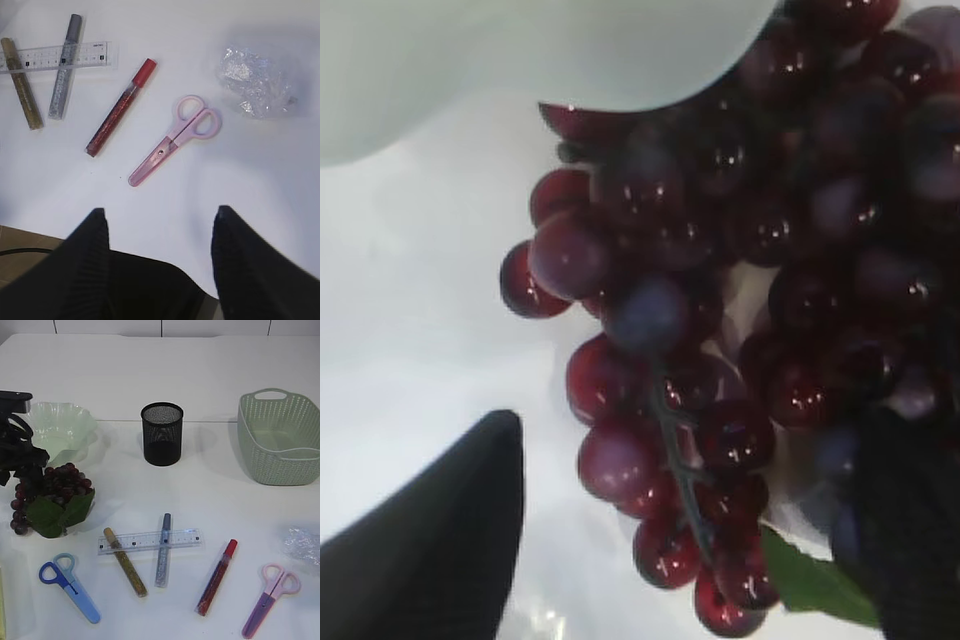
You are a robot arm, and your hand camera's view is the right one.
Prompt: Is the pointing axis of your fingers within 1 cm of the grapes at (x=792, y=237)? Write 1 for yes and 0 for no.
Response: 0

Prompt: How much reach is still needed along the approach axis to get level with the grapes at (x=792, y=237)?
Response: The grapes at (x=792, y=237) is 35 mm ahead.

